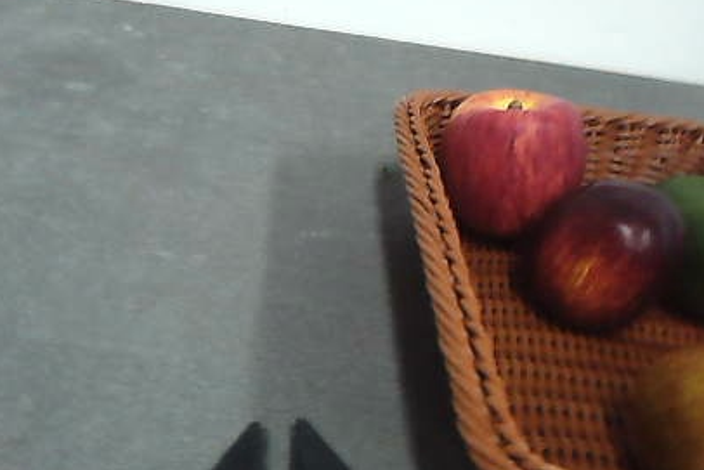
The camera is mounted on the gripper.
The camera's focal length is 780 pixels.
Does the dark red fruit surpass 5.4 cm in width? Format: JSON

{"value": true}

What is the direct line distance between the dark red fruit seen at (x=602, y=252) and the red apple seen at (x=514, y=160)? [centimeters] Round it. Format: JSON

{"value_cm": 7}

